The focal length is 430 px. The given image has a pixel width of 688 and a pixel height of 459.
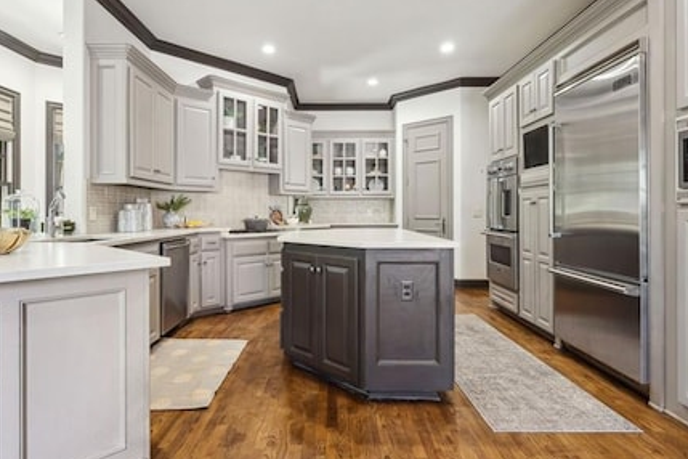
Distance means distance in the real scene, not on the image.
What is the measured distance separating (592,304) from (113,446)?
111 inches

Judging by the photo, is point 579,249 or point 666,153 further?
point 579,249

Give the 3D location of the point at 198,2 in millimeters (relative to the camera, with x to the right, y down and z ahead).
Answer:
(-1251, -1938, 3627)

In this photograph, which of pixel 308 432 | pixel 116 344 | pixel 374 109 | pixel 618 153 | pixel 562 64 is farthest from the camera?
pixel 374 109

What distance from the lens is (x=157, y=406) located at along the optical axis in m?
2.39

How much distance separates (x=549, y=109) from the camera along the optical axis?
11.3ft

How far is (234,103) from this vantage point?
4.97 meters

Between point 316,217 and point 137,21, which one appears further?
point 316,217

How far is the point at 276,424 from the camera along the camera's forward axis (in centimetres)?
222

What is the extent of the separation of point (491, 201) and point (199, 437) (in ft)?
12.1

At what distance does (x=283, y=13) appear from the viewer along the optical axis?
3882 millimetres

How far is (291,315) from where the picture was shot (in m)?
2.99

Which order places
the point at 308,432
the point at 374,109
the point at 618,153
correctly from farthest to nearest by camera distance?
the point at 374,109 > the point at 618,153 > the point at 308,432

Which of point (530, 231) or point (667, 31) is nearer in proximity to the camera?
point (667, 31)

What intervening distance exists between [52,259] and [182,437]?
1.09 meters

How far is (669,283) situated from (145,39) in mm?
4644

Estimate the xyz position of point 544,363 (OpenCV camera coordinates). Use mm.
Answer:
(1407, 941, 3138)

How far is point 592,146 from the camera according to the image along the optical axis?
2.85 meters

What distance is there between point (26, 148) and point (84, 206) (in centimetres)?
218

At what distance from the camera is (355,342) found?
2.52 m

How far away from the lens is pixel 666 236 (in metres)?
2.32

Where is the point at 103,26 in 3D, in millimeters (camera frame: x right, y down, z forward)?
(-1976, -1664, 3462)

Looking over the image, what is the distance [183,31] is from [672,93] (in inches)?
158
